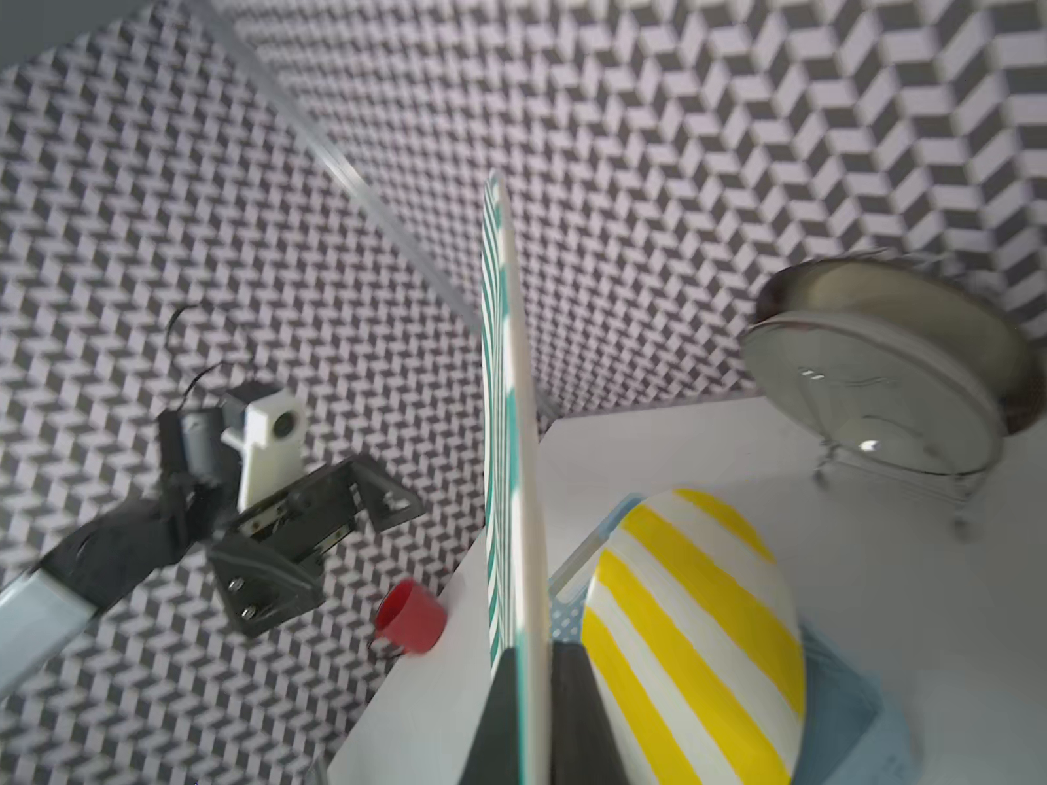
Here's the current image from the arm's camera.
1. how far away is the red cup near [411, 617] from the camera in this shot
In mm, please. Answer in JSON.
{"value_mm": 668}
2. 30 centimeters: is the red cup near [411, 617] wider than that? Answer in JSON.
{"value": false}
